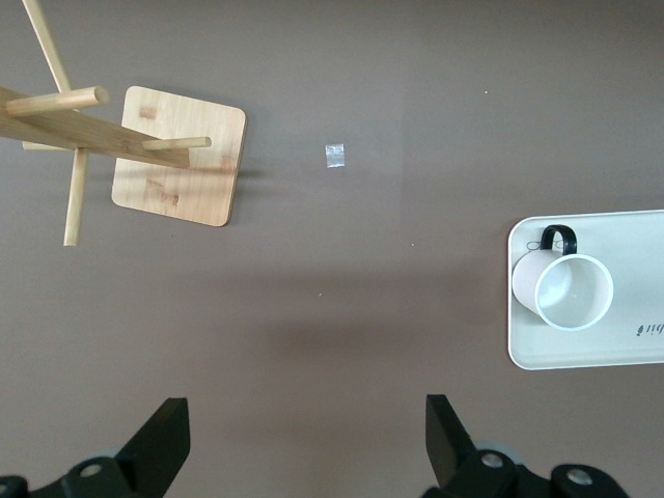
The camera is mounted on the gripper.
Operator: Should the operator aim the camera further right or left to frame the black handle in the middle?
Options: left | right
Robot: right
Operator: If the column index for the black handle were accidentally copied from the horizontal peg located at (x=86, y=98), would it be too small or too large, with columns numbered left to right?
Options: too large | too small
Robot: too small
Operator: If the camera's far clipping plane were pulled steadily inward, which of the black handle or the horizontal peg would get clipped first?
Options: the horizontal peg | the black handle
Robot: the black handle
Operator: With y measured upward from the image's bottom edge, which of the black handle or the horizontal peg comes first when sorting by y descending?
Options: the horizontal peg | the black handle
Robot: the horizontal peg
